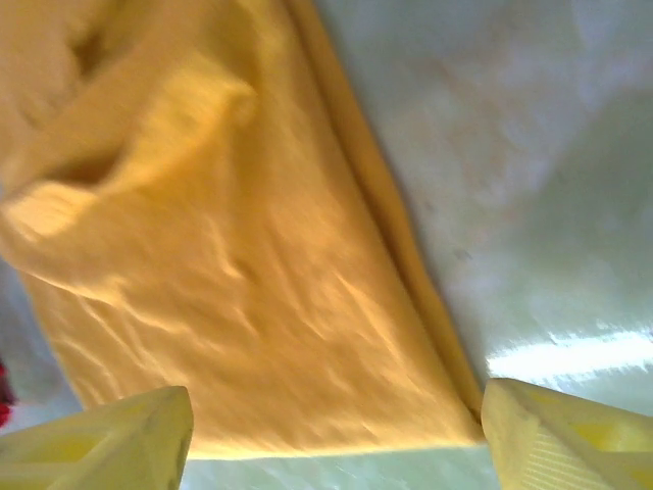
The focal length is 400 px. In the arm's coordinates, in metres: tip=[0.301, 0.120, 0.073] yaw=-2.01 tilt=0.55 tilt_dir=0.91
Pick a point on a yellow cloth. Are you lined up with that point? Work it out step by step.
Yellow cloth: at (207, 235)
Where the gripper would land: (409, 315)
Offset right in the image ≈ -0.091 m
Offset up in the image ≈ 0.016 m
Image right, in the arm's axes = (cos(yaw), sin(yaw)) = (cos(-2.01), sin(-2.01)) = (-0.425, -0.905)
Image up, in the arm's axes = (-sin(yaw), cos(yaw)) = (0.905, -0.425)
Move = offset right × image right + offset up × image up = -0.091 × (-0.425, -0.905) + 0.016 × (0.905, -0.425) = (0.053, 0.076) m
Goal = tip + move = (0.301, 0.120) + (0.053, 0.076) = (0.354, 0.196) m
Distance to move = √(0.053² + 0.076²) = 0.093 m
Lined up (within 0.02 m)? 0.093 ≥ 0.02, so no
